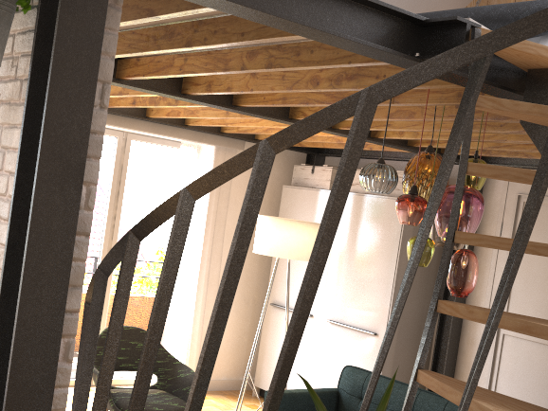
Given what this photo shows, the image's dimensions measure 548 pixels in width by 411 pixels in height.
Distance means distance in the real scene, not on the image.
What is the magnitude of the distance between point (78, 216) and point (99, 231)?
5112mm

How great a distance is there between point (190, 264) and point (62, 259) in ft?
17.4

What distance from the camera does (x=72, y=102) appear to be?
6.94 ft

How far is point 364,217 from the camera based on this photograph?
704 centimetres

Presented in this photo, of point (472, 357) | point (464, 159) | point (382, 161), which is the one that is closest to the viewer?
point (464, 159)

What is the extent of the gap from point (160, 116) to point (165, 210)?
15.7 ft

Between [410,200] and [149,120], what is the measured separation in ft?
11.6

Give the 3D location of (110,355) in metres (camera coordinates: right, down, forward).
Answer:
(-0.44, 0.41, 2.25)

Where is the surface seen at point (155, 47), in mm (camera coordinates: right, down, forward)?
(-513, -680, 3604)

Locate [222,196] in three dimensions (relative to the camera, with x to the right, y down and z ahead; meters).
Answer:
(-0.47, -0.08, 7.66)

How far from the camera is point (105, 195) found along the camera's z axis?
23.5ft

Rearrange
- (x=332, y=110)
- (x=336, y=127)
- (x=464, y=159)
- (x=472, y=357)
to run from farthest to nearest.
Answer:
(x=472, y=357) → (x=336, y=127) → (x=464, y=159) → (x=332, y=110)

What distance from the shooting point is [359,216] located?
7081 mm

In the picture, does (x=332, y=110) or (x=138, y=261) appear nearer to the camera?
(x=332, y=110)

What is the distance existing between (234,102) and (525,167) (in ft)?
8.10

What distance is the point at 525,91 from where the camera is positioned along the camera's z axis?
325 centimetres

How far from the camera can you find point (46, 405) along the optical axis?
7.03 feet

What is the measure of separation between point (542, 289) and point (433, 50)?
3.88 m

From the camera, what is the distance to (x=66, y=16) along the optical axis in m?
2.08

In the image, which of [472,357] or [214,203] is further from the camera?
[214,203]

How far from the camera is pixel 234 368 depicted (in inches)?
314

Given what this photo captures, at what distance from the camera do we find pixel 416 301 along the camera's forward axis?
691cm

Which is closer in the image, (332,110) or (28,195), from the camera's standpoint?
(332,110)
